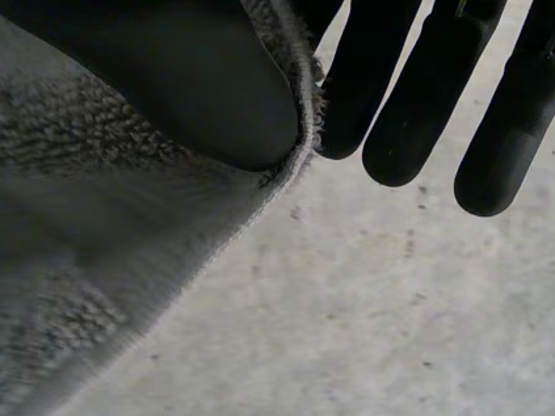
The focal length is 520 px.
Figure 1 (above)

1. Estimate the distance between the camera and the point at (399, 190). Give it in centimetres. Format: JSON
{"result_cm": 66.8}
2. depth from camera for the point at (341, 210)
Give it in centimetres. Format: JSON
{"result_cm": 63.9}
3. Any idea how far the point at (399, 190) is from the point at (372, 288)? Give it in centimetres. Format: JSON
{"result_cm": 13.2}
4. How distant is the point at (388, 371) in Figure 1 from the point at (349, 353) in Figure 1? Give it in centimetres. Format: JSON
{"result_cm": 7.3}
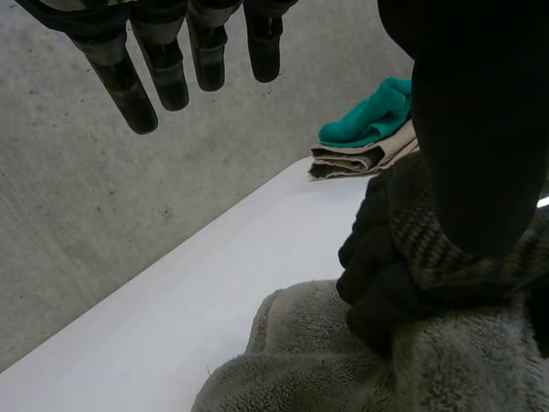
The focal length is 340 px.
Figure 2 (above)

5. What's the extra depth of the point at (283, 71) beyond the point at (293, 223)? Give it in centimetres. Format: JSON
{"result_cm": 42.2}
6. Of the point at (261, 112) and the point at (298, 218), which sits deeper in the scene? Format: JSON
{"result": "point at (261, 112)"}
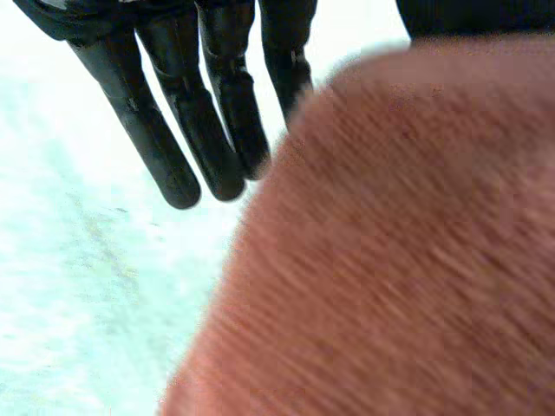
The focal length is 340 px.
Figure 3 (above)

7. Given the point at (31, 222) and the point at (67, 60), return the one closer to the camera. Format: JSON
{"result": "point at (31, 222)"}
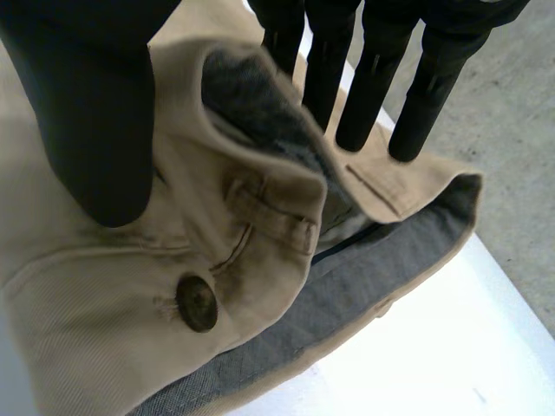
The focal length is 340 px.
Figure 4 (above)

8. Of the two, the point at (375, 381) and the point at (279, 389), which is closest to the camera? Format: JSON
{"result": "point at (279, 389)"}
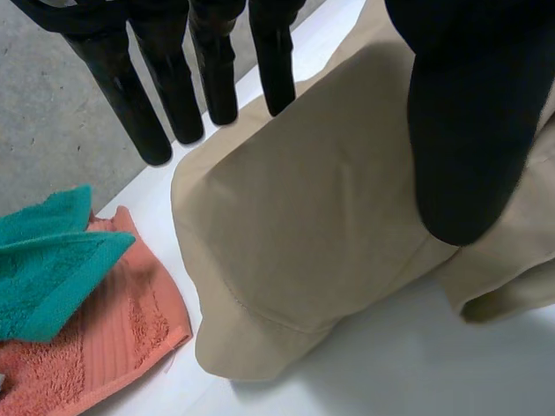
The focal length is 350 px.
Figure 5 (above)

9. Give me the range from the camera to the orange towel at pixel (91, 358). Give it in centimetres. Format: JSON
{"result_cm": 20.6}
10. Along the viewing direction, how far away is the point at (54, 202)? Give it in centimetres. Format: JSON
{"result_cm": 38.8}
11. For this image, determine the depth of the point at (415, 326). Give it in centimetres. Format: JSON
{"result_cm": 14.3}
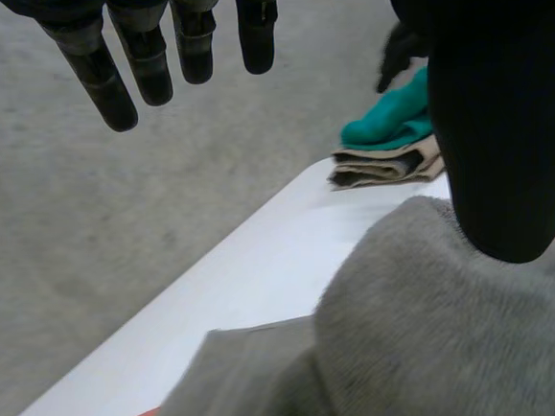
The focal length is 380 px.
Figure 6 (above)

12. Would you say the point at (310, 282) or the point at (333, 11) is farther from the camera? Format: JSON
{"result": "point at (333, 11)"}
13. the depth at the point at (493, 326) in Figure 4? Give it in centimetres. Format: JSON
{"result_cm": 39.4}
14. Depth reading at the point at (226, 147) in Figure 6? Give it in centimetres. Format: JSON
{"result_cm": 81.1}
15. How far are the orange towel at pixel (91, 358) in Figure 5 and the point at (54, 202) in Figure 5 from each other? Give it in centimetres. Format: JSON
{"result_cm": 25.0}
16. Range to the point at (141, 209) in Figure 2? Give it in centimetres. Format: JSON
{"result_cm": 70.0}
